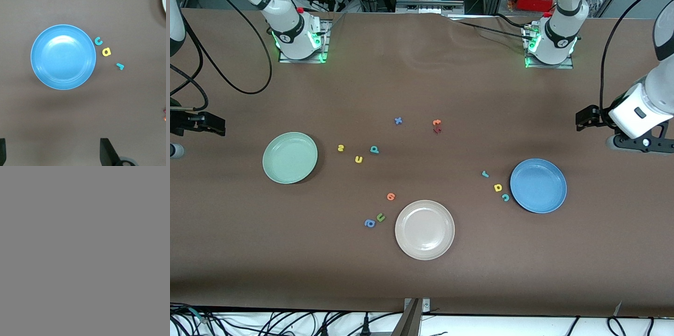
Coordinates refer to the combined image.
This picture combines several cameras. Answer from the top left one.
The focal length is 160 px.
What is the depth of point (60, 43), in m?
0.491
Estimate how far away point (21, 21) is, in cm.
47.8
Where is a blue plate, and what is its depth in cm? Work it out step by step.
Pixel: (63, 57)
Opposite edges: (30, 57), (96, 57)
Size in pixels = 96 - 30 = 66 px
Real size: about 19.8 cm
Depth = focal length * real size / size in pixels = 160 * 19.8 / 66 = 48.0 cm
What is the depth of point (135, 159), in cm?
60.4
